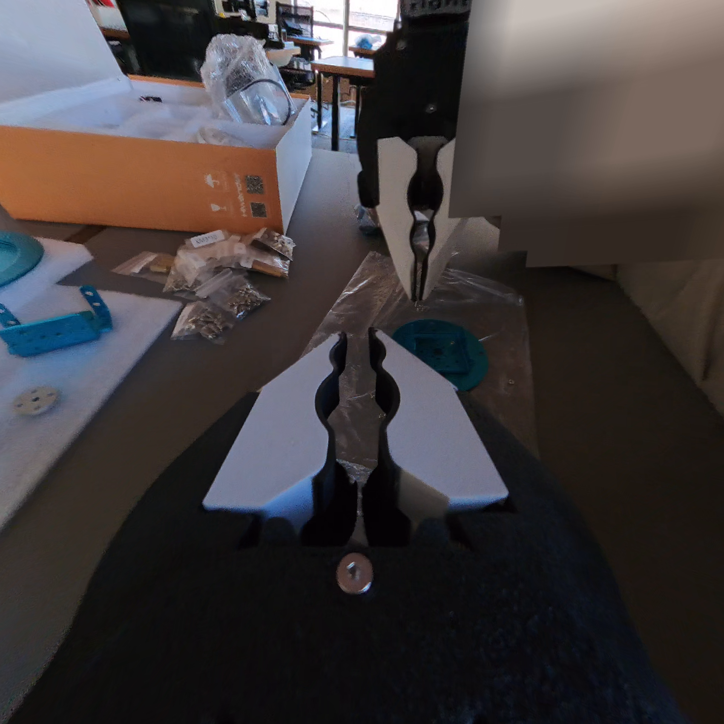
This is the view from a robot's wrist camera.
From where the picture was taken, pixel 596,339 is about 11 inches away.
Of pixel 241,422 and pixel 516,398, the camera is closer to pixel 241,422.
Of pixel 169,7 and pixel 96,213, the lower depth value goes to pixel 96,213.
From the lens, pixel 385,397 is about 4 inches away.
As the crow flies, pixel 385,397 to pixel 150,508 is 3 inches.
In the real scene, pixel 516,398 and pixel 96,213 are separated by 18 inches, point to point.
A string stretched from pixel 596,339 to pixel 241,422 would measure 13 inches.
